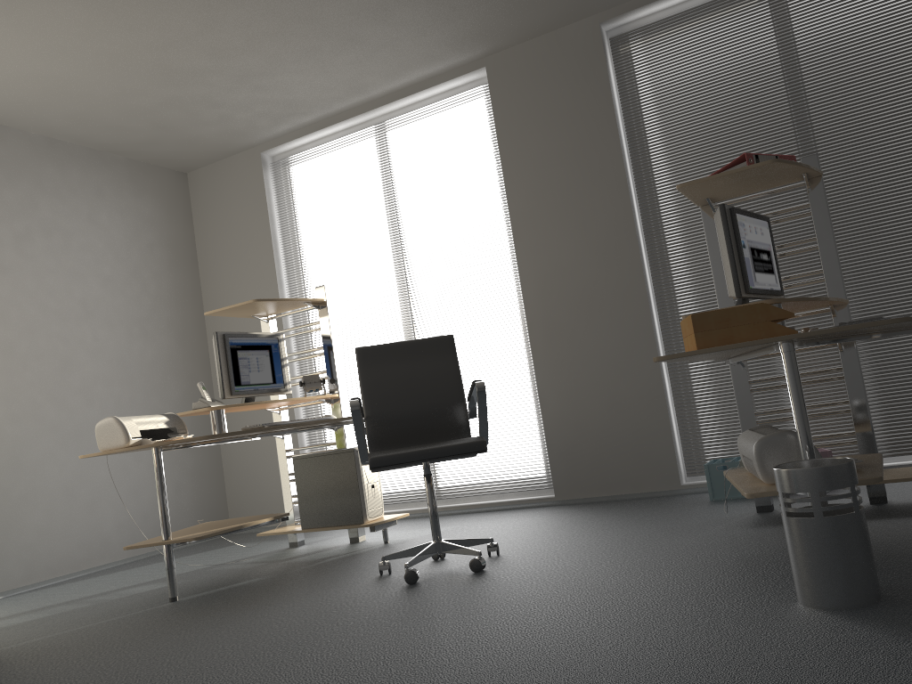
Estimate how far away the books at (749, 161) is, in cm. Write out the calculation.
Edge pixels: (711, 173), (796, 159)
Physical size ≈ 38.1 cm
Apparent size = √((796 - 711)² + (173 - 159)²) = 86 px
Focal length ≈ 790 px
Distance = focal length · physical size / apparent size = 790 · 38.1 / 86 = 350.0 cm
